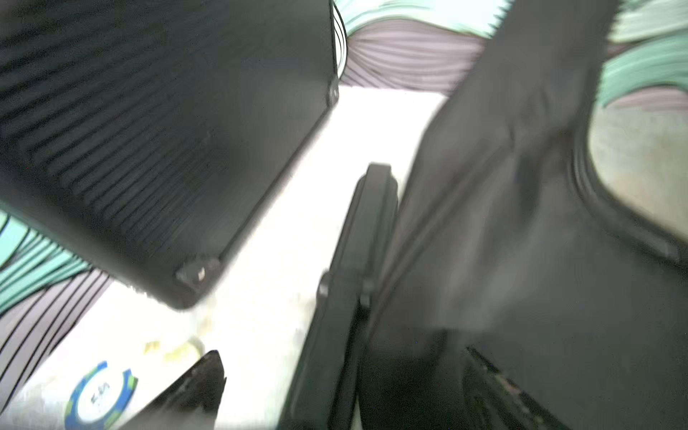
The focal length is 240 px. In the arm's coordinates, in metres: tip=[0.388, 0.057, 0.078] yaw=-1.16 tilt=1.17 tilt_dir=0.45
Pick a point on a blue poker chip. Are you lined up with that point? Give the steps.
Blue poker chip: pixel (104, 391)
Going straight down, the gripper lands at: (347, 381)
Error right in the picture ~ -0.163 m
Error up in the picture ~ -0.002 m
Picture right, in the arm's axes = (cos(yaw), sin(yaw)) = (cos(-1.16), sin(-1.16)) = (0.399, -0.917)
Picture up, in the arm's axes = (-sin(yaw), cos(yaw)) = (0.917, 0.399)
Move = error right * picture right + error up * picture up = -0.163 * (0.399, -0.917) + (-0.002) * (0.917, 0.399) = (-0.067, 0.149) m
Goal = tip + move = (0.388, 0.057) + (-0.067, 0.149) = (0.321, 0.206) m
Distance to move = sqrt((-0.067)**2 + 0.149**2) = 0.163 m
Lined up (within 0.02 m)? 0.163 >= 0.02, so no
